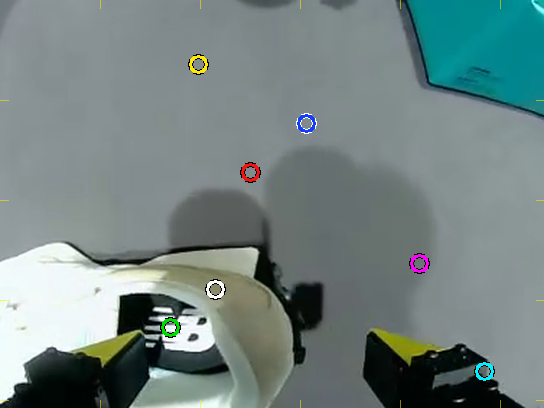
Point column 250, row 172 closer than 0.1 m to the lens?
No

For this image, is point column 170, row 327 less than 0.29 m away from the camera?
Yes

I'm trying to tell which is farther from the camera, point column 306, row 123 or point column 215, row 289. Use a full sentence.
Between point column 306, row 123 and point column 215, row 289, the object deeper in the scene is point column 306, row 123.

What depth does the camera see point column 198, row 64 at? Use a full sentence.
From where the picture was taken, point column 198, row 64 is about 0.225 m away.

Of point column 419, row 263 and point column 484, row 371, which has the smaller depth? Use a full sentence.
Between point column 419, row 263 and point column 484, row 371, the one that comes first in depth is point column 484, row 371.

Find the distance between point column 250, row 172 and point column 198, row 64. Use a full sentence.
A string stretched from point column 250, row 172 to point column 198, row 64 would measure 0.101 m.

